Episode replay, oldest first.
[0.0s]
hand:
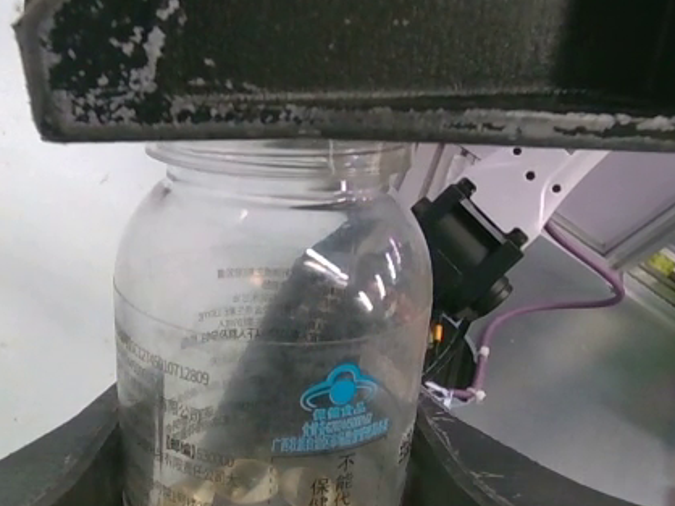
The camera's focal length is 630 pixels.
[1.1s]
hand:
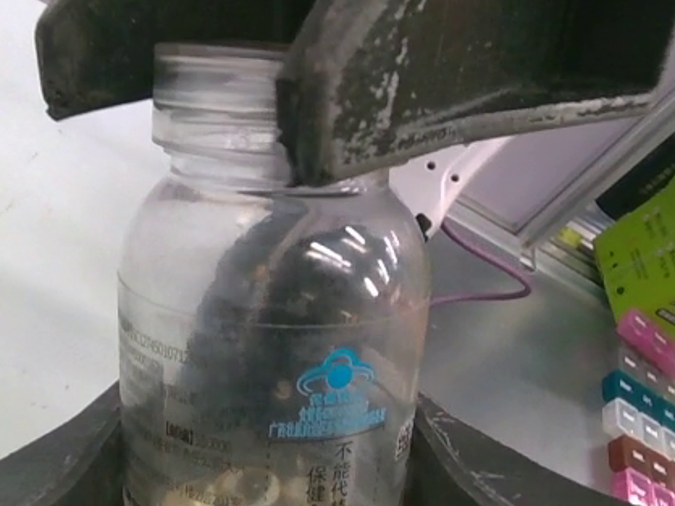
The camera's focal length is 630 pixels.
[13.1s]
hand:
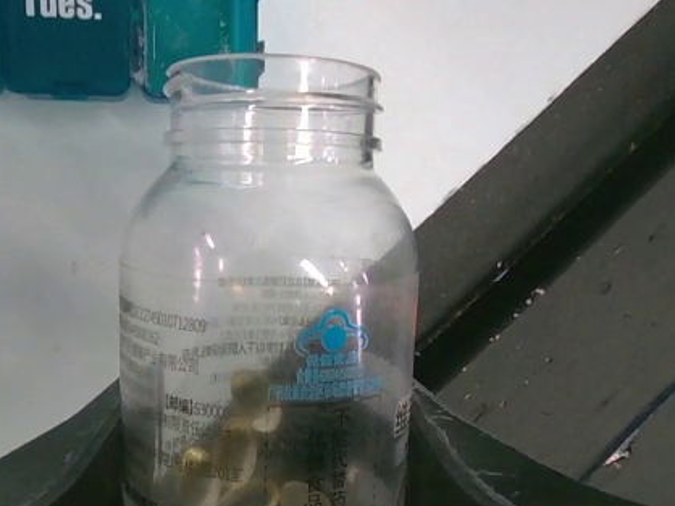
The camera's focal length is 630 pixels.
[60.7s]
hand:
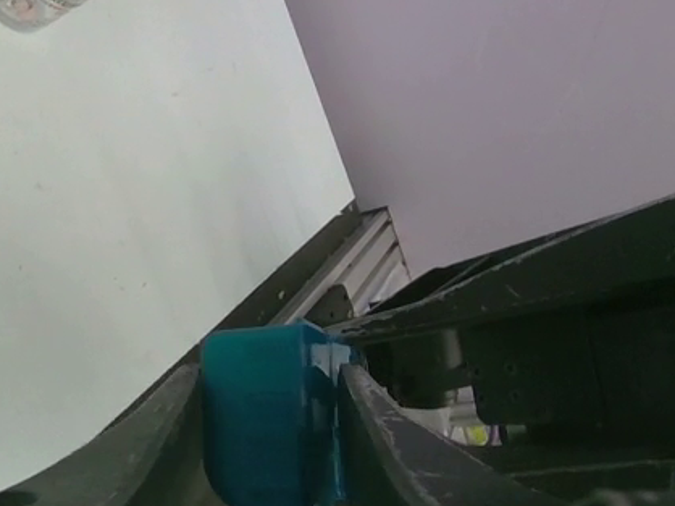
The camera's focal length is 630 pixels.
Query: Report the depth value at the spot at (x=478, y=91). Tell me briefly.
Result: Close to 74.3cm.
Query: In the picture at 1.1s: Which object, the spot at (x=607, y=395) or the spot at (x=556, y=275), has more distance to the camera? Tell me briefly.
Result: The spot at (x=556, y=275) is the more distant one.
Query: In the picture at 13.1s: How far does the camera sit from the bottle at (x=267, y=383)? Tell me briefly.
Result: Approximately 8.8cm.
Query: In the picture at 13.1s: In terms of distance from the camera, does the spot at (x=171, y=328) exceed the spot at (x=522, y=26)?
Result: Nope.
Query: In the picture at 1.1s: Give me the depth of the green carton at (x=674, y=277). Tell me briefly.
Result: 75.1cm or so.
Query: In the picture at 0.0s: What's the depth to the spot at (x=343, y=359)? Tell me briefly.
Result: Roughly 8.9cm.
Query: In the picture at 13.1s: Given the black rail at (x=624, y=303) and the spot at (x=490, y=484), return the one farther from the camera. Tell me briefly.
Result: That would be the black rail at (x=624, y=303).
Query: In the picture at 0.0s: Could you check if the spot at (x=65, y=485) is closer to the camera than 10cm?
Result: Yep.
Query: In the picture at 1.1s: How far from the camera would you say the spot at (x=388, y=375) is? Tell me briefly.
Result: The spot at (x=388, y=375) sits about 9.7cm away.
